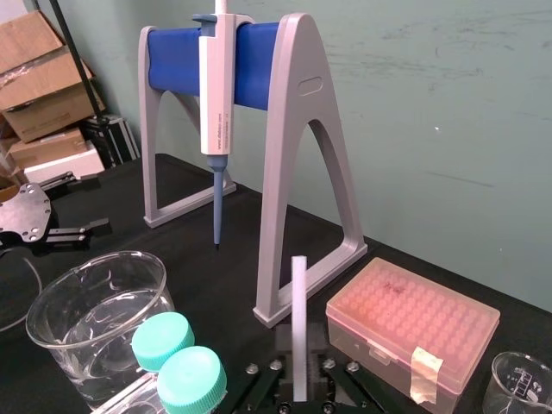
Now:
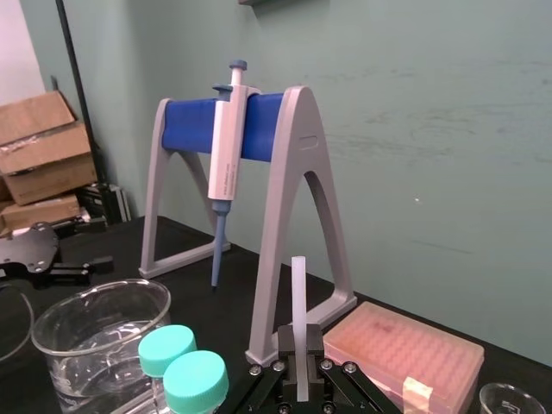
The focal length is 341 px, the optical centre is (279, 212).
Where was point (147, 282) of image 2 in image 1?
[140, 254]
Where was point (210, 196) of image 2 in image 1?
[203, 151]
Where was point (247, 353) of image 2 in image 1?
[254, 310]
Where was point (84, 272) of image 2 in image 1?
[81, 237]
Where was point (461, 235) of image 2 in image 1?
[483, 168]
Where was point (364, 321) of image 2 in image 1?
[374, 280]
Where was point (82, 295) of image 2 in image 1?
[76, 270]
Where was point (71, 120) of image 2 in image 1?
[58, 45]
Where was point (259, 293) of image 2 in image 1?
[262, 254]
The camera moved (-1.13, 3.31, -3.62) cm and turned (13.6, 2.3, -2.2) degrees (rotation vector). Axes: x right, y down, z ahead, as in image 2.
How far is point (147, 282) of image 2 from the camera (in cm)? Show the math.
Same point in image 1: (140, 254)
Lens distortion: small
Without the rotation = (140, 254) rotated by (-13.6, -2.3, 2.2) degrees = (112, 336)
Parallax in y = 336 - 282 = 54 px
Pixels from centre = 336 - 212 = 124 px
Depth = (focal length · move down - pixels from centre · move ahead) / parallax = (341 · 3.31 - 124 · (-3.62)) / 54 = (1128.71 - (-448.88)) / 54 = 1577.59 / 54 = 29.2 cm
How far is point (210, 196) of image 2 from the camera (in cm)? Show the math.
Same point in image 1: (203, 151)
Lens distortion: small
Without the rotation = (203, 151) rotated by (-13.6, -2.3, 2.2) degrees = (191, 229)
Parallax in y = 229 - 196 = 33 px
Pixels from centre = 229 - 212 = 17 px
Depth = (focal length · move down - pixels from centre · move ahead) / parallax = (341 · 3.31 - 17 · (-3.62)) / 33 = (1128.71 - (-61.54)) / 33 = 1190.25 / 33 = 36.1 cm
